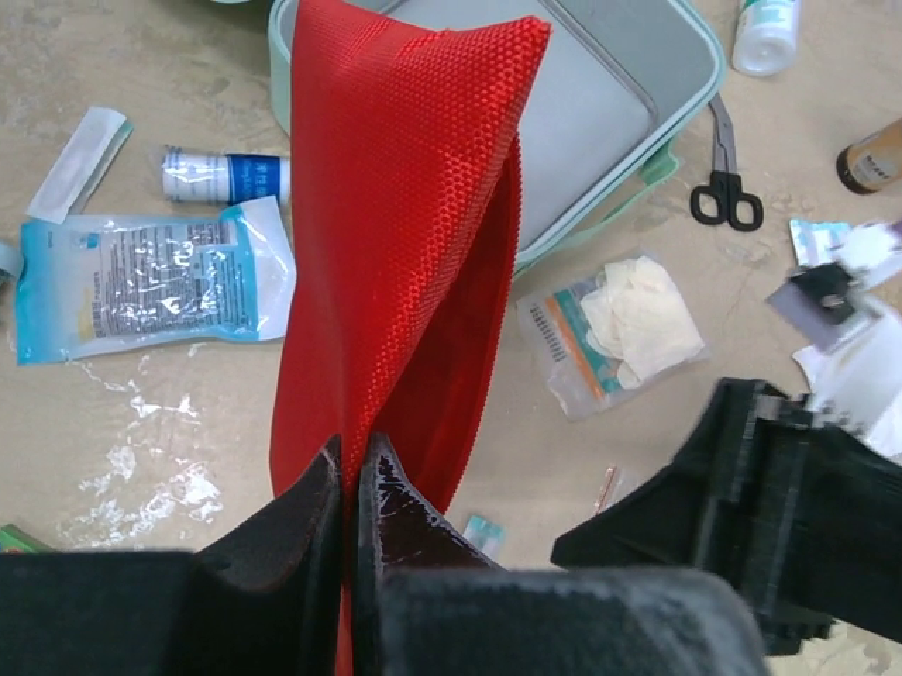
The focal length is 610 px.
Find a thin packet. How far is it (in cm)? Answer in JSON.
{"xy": [137, 280], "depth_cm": 37.7}
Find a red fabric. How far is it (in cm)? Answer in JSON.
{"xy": [412, 92], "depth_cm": 10.2}
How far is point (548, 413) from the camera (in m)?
0.422
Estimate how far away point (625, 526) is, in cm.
26.9
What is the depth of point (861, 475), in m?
0.212
